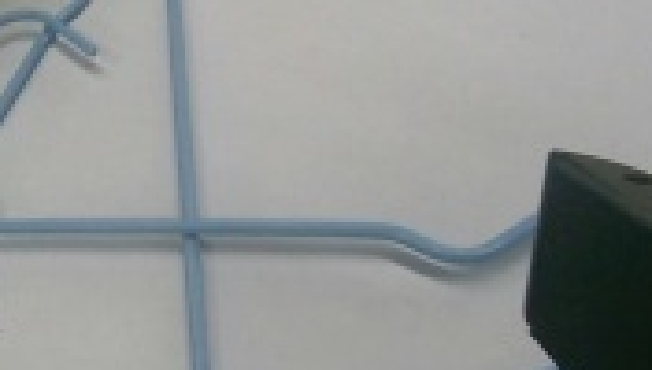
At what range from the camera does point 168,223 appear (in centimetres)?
23.2

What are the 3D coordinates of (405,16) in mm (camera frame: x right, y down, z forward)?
(25, -56, 272)

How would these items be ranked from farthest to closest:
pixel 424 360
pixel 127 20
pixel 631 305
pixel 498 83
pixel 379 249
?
pixel 127 20 > pixel 498 83 > pixel 379 249 > pixel 424 360 > pixel 631 305

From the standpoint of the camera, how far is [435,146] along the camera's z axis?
23.8 centimetres

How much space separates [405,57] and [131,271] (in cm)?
10.9

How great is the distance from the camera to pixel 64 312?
0.221 meters

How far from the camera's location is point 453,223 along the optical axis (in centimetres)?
22.1

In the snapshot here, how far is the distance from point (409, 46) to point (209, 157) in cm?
7.3

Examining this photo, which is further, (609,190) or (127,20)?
(127,20)

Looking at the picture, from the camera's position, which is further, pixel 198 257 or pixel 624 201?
pixel 198 257

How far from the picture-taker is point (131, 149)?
0.835ft

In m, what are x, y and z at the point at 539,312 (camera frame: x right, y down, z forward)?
(0.025, 0.016, 0.105)

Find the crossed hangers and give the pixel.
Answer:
(194,227)

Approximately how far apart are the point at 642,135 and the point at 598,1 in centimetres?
5.4

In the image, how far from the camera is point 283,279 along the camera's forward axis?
0.715 feet

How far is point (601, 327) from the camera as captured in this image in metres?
0.094

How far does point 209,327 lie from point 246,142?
0.208 ft

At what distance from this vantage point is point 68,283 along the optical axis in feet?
0.743
